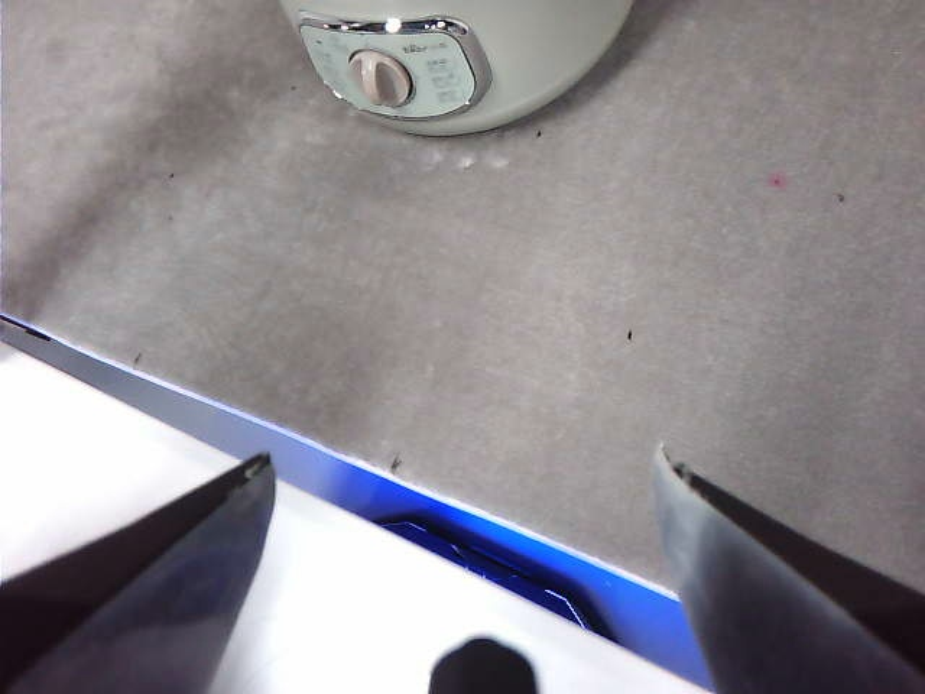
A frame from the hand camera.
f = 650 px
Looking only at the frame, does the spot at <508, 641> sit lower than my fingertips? Yes.
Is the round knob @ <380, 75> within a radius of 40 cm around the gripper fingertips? Yes.
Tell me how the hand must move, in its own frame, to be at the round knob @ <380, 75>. 5.5 cm left, 8.0 cm up, 30.9 cm forward.
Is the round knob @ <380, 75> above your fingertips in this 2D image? Yes.
